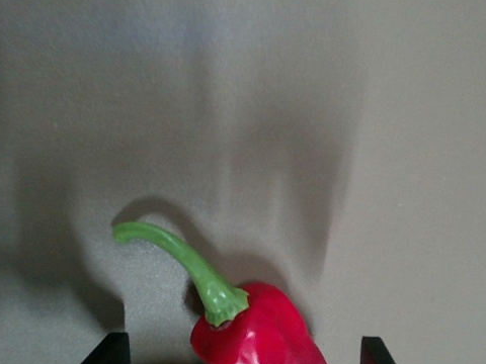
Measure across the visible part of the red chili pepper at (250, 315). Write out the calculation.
Real span ≈ 3.8 cm
Opposite edges: (197, 353), (283, 293)
Span in pixels = √((283 - 197)² + (353 - 293)²) = 105 px
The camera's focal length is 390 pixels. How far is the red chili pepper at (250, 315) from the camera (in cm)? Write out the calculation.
Depth = focal length × real span / span in pixels = 390 × 3.8 / 105 = 14.1 cm
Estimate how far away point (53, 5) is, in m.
0.104
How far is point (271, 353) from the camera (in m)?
0.139
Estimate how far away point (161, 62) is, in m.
0.118
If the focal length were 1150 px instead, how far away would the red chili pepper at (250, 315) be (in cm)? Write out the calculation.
Depth = focal length × real span / span in pixels = 1150 × 3.8 / 105 = 41.6 cm
